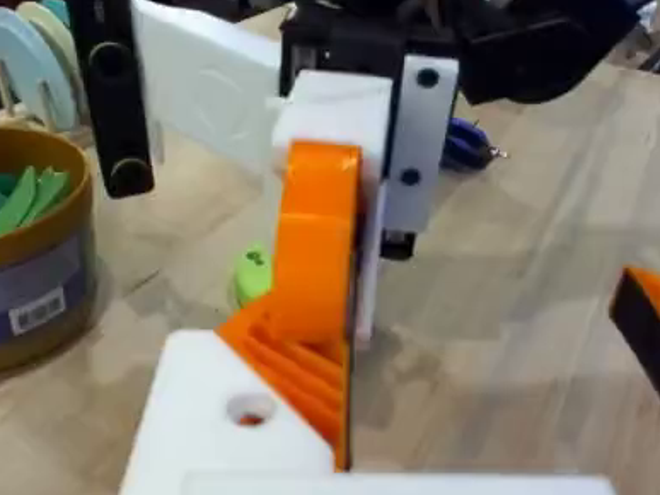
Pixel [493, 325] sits 42.3 centimetres from the camera.
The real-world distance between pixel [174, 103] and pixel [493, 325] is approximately 25.8 centimetres.
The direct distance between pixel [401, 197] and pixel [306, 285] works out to 9.9 centimetres.
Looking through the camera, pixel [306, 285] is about 14.6 centimetres away.
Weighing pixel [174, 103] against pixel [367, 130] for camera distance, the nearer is pixel [367, 130].
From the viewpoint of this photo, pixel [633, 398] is 37.8 centimetres away.
